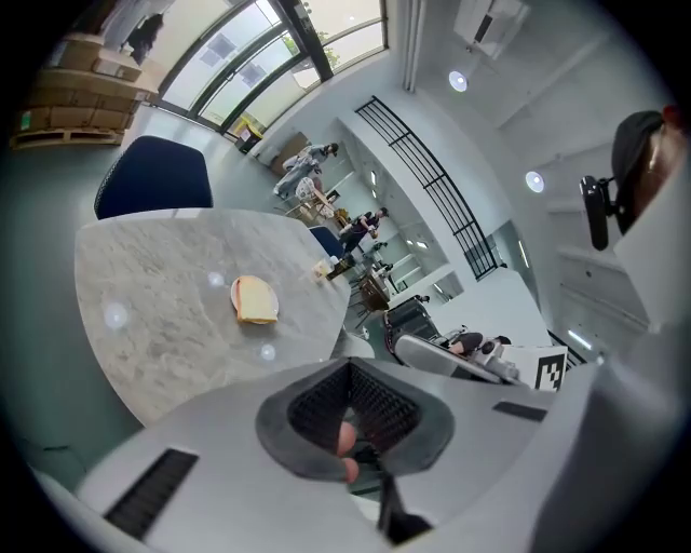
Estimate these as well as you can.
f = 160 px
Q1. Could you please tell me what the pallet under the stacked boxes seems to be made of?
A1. Wood

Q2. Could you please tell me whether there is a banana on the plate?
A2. No

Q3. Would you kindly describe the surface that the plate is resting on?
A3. The plate is resting on a light grey, marble-patterned tabletop.

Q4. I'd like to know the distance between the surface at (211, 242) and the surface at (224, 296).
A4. 0.18 m

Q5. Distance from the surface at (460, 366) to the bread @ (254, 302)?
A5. 0.46 m

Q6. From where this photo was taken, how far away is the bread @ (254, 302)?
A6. 0.41 m

